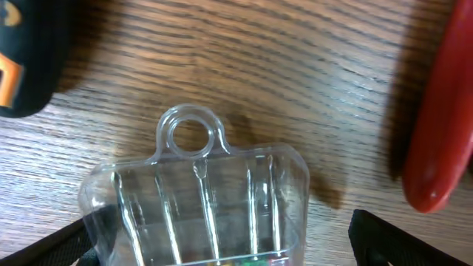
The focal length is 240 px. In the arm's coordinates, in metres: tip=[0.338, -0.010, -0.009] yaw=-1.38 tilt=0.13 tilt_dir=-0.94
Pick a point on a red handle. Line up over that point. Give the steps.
Red handle: at (443, 111)
Spot straight below the gripper: (233, 220)
Offset right in the picture: about 0.067 m
Offset up in the picture: about 0.045 m
Picture right, in the arm's axes = (cos(yaw), sin(yaw)) = (cos(-1.38), sin(-1.38)) = (0.190, -0.982)
Picture up, in the arm's axes = (-sin(yaw), cos(yaw)) = (0.982, 0.190)
Move = offset right * picture right + offset up * picture up = 0.067 * (0.190, -0.982) + 0.045 * (0.982, 0.190) = (0.057, -0.057) m
Goal = tip + move = (0.338, -0.010) + (0.057, -0.057) = (0.395, -0.067) m
Distance to move = sqrt(0.057^2 + (-0.057)^2) = 0.081 m
Already lined up (within 0.02 m)? 0.081 >= 0.02, so no
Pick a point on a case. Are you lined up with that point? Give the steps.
Case: at (199, 192)
Spot straight below the gripper: (233, 220)
Offset right in the picture: about -0.013 m
Offset up in the picture: about 0.013 m
Picture right, in the arm's axes = (cos(yaw), sin(yaw)) = (cos(-1.38), sin(-1.38)) = (0.190, -0.982)
Picture up, in the arm's axes = (-sin(yaw), cos(yaw)) = (0.982, 0.190)
Move = offset right * picture right + offset up * picture up = -0.013 * (0.190, -0.982) + 0.013 * (0.982, 0.190) = (0.010, 0.015) m
Goal = tip + move = (0.338, -0.010) + (0.010, 0.015) = (0.348, 0.005) m
Distance to move = sqrt(0.010^2 + 0.015^2) = 0.018 m
Lined up (within 0.02 m)? 0.018 < 0.02, so yes
